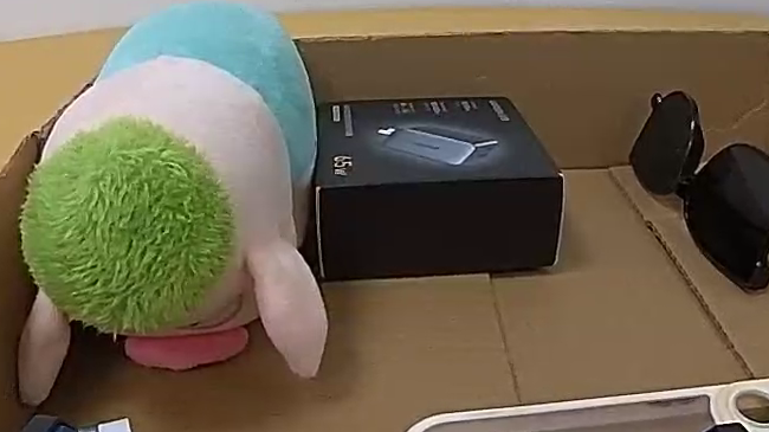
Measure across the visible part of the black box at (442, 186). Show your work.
Real size ≈ 10.1 cm
Edge pixels: (315, 191), (562, 182)
Size in pixels = √((562 − 315)² + (191 − 182)²) = 247 px
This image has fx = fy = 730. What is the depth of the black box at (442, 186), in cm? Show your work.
Distance from the camera = focal length × real size ÷ size in pixels = 730 × 10.1 ÷ 247 = 29.9 cm
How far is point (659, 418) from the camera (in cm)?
21.9
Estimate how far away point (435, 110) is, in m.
0.35
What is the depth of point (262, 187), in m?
0.23
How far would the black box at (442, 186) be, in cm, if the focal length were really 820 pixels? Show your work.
Distance from the camera = focal length × real size ÷ size in pixels = 820 × 10.1 ÷ 247 = 33.5 cm
